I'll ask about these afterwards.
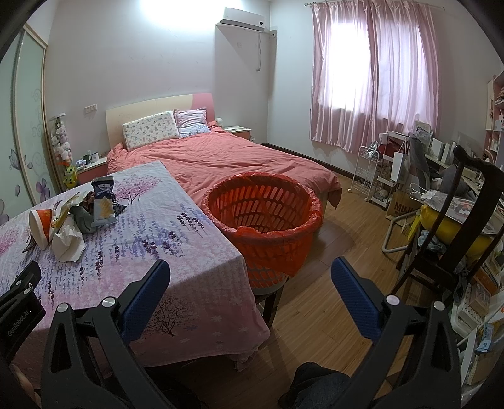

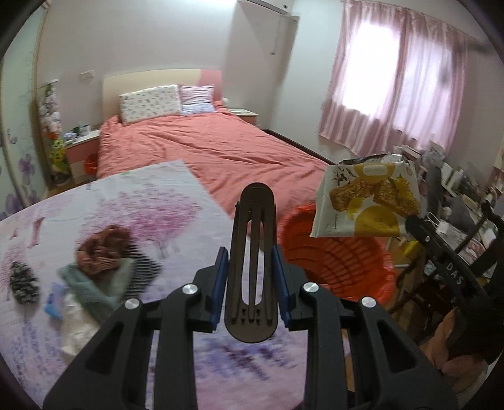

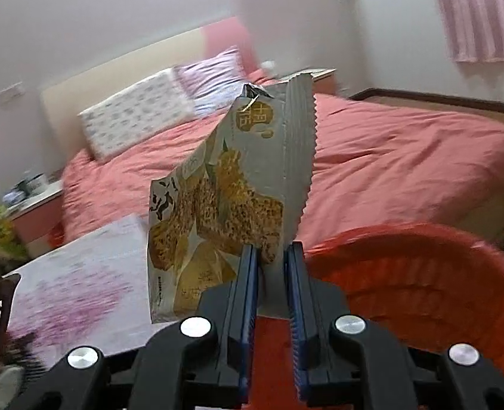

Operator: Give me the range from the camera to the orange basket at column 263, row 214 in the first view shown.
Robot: 0.60 meters from the camera.
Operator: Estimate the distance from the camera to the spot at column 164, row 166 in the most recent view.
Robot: 1.64 meters or so.
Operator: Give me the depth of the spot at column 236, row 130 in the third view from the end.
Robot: Depth: 2.54 meters.
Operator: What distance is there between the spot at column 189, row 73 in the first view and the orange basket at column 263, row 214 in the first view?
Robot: About 2.48 meters, straight-line.
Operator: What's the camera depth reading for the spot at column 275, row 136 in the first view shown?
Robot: Roughly 3.21 meters from the viewpoint.
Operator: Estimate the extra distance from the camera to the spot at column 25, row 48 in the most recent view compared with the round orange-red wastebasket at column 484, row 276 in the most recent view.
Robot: 1.58 meters.
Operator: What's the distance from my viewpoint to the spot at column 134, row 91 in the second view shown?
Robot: Roughly 1.49 meters from the viewpoint.
